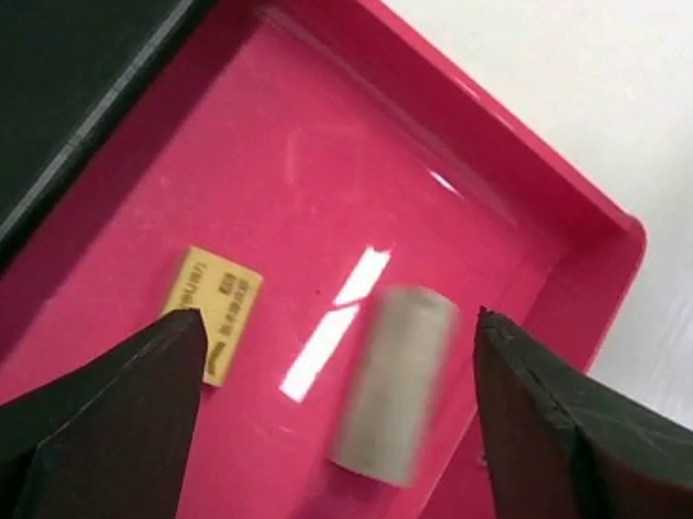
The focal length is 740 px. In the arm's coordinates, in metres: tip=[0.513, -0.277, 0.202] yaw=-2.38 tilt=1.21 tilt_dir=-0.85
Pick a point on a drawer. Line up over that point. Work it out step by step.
Drawer: pixel (588, 257)
Going straight down, the gripper lands at: (315, 379)
Error right in the image: about 0.087 m
Error up in the image: about 0.039 m
Image right, in the arm's axes = (cos(yaw), sin(yaw)) = (cos(-2.38), sin(-2.38)) = (-0.724, -0.690)
Image up, in the arm's axes = (-sin(yaw), cos(yaw)) = (0.690, -0.724)
Move = error right * image right + error up * image up = 0.087 * (-0.724, -0.690) + 0.039 * (0.690, -0.724) = (-0.036, -0.088) m
Target = tip + move = (0.513, -0.277) + (-0.036, -0.088) = (0.477, -0.365) m
Distance to move = sqrt((-0.036)^2 + (-0.088)^2) = 0.095 m
Lined up before moving (within 0.02 m)? 0.095 >= 0.02, so no
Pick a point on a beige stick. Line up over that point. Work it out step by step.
Beige stick: pixel (393, 385)
Going straight down, the gripper lands at: (315, 379)
Error right in the image: about 0.023 m
Error up in the image: about -0.002 m
Image right, in the arm's axes = (cos(yaw), sin(yaw)) = (cos(-2.38), sin(-2.38)) = (-0.724, -0.690)
Image up, in the arm's axes = (-sin(yaw), cos(yaw)) = (0.690, -0.724)
Move = error right * image right + error up * image up = 0.023 * (-0.724, -0.690) + (-0.002) * (0.690, -0.724) = (-0.018, -0.014) m
Target = tip + move = (0.513, -0.277) + (-0.018, -0.014) = (0.495, -0.291) m
Distance to move = sqrt((-0.018)^2 + (-0.014)^2) = 0.023 m
Lined up before moving (within 0.02 m)? 0.023 >= 0.02, so no
